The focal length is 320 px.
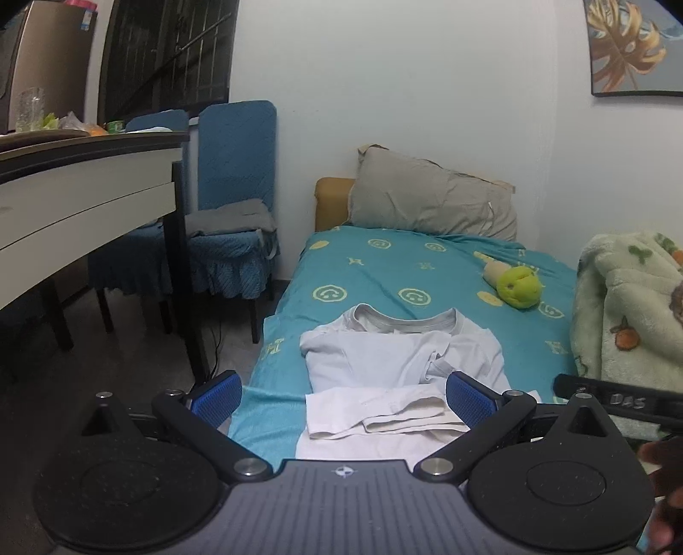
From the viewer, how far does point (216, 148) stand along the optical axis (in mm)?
1217

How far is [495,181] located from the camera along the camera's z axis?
1.22m

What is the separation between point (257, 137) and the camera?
1222 mm

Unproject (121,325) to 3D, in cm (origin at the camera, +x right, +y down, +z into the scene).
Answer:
(-103.3, 12.4, 120.9)

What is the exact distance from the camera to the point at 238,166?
1.26 metres

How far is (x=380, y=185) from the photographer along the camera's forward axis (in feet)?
3.82

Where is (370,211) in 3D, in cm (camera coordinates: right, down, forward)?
(9.7, -33.3, 118.5)

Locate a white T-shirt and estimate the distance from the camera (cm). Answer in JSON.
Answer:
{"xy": [397, 363], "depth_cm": 45.2}

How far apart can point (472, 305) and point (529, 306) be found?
188 millimetres

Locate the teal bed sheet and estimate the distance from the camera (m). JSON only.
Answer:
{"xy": [384, 273], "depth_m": 0.833}

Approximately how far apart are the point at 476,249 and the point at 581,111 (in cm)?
87.6

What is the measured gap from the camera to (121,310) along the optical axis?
131.7 centimetres

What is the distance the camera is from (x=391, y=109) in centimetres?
119.1

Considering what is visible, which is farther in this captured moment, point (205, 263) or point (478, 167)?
point (478, 167)

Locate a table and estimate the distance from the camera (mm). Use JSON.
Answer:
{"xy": [86, 192], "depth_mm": 375}

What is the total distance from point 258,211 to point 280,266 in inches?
14.82

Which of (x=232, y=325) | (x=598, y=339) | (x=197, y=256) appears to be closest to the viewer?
(x=598, y=339)

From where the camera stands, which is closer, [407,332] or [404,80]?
[407,332]

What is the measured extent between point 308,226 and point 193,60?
1096mm

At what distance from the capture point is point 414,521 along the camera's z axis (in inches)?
1.73
